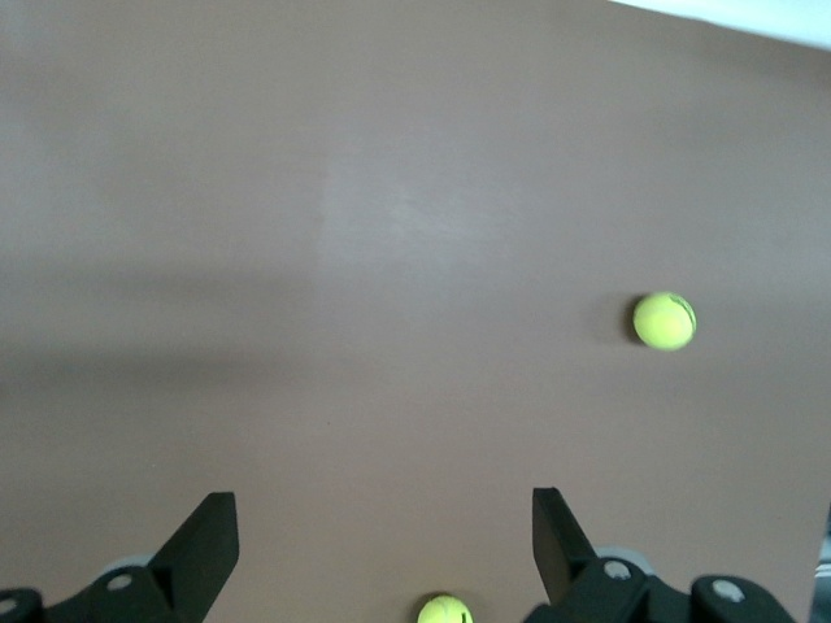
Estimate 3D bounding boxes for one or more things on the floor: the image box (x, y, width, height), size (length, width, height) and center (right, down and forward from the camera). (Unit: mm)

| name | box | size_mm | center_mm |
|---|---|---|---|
| yellow tennis ball | [634, 292, 63, 58] | [65, 56, 60] | [292, 10, 600] |

